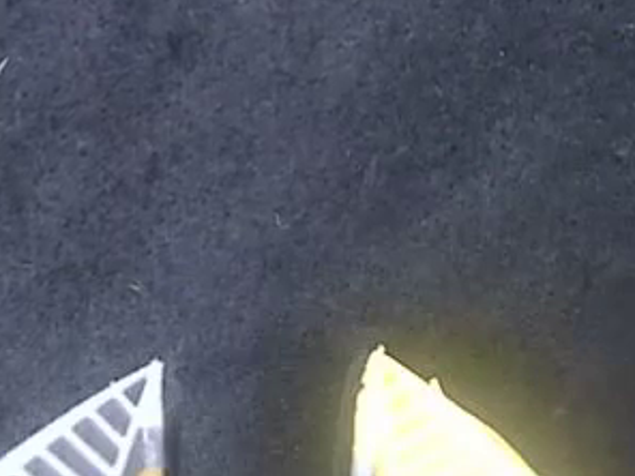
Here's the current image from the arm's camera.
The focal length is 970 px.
1. Estimate depth: pixel (157,258). Round it. Tell me briefly.
The range from the camera to pixel (157,258) is 0.15 meters.
2. Estimate depth: pixel (537,179). Round it. Tell me briefly.
The range from the camera to pixel (537,179) is 0.16 meters.
3. Estimate depth: pixel (106,307). Round it. Tell me briefly.
The range from the camera to pixel (106,307) is 0.15 meters.
4. Estimate depth: pixel (462,58). Round it. Tell me briefly.
The range from the camera to pixel (462,58) is 0.16 meters.
5. Estimate depth: pixel (125,367). Round it. Tell me briefly.
The range from the camera to pixel (125,367) is 0.15 meters.
6. Estimate depth: pixel (116,266). Round it. Tell me briefly.
The range from the camera to pixel (116,266) is 0.15 meters.
7. If I'm looking through this camera, how far away is pixel (565,110)? Round it. Tell me briefly.
The scene depth at pixel (565,110) is 0.16 meters.
8. How far is pixel (125,367) located from pixel (565,110)? Round it. Tell me briefly.
The distance from pixel (125,367) to pixel (565,110) is 0.08 meters.
